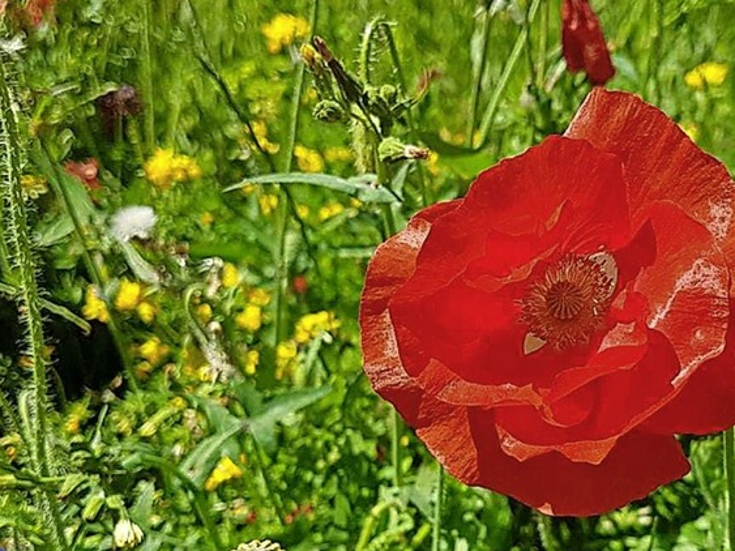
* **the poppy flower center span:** 26 millimetres.
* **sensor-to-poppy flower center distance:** 346 millimetres.
